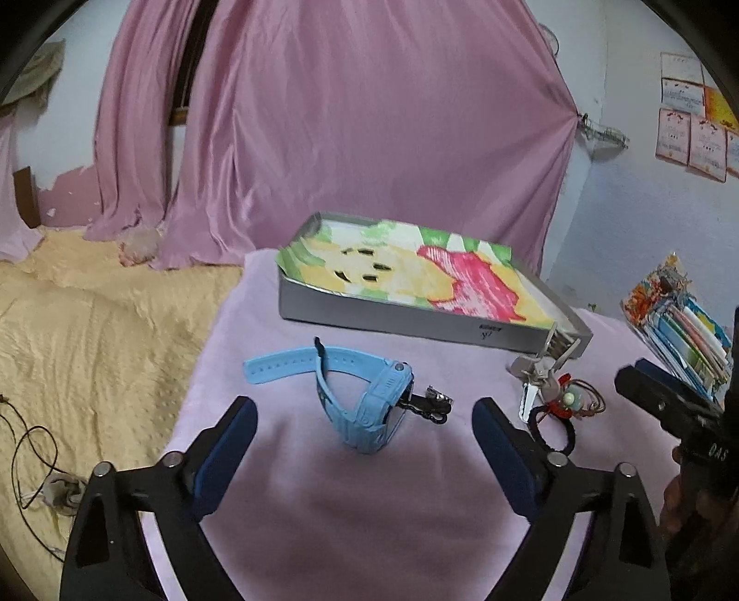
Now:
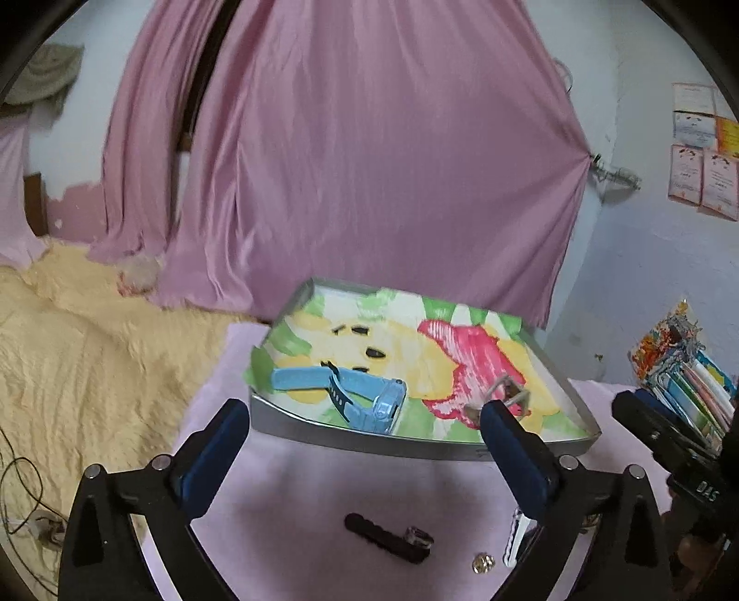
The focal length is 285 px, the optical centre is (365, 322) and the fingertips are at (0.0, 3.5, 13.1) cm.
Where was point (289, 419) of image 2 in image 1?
[318, 294]
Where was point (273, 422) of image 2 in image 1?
[304, 300]
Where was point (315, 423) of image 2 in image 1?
[341, 295]
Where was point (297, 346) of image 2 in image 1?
[313, 260]
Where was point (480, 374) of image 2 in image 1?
[476, 288]
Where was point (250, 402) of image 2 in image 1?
[282, 285]
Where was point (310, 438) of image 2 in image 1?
[335, 315]
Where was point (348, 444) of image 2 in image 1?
[371, 320]
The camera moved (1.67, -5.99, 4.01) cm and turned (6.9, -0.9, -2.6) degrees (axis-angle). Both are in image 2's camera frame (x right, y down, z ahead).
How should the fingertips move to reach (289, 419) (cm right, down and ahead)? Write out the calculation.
In image 1: (318, 294)
Lens distortion: small
With the camera's turn undone = (318, 294) rotated by (-6.9, 0.9, 2.6) degrees = (323, 326)
Disparity in y = 326 − 419 = -93 px
Pixels from centre = 326 − 322 = 4 px
Depth = (focal length × move down − pixels from centre × move ahead) / disparity = (285 × (-5.99) − 4 × 4.01) / (-93) = (-1707.15 − 16.04) / (-93) = -1723.19 / (-93) = 18.5 cm
Right of the camera ≈ -5.3 cm
Down from the camera ≈ 6.8 cm
From the fingertips = (right, down, depth) − fingertips = (-5.3, 6.8, 18.5) − (0.0, 3.5, 13.1) = (-5.3, 3.3, 5.4) cm
Would closing now pinch that exact spot? no
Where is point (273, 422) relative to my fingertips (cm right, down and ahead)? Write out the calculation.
In image 1: (304, 300)
Lens distortion: too large to triangulate
Depth by eye ≈ 18.3 cm
Right of the camera ≈ -6.4 cm
Down from the camera ≈ 7.0 cm
From the fingertips = (right, down, depth) − fingertips = (-6.4, 7.0, 18.3) − (0.0, 3.5, 13.1) = (-6.4, 3.5, 5.2) cm
Would closing now pinch that exact spot? no
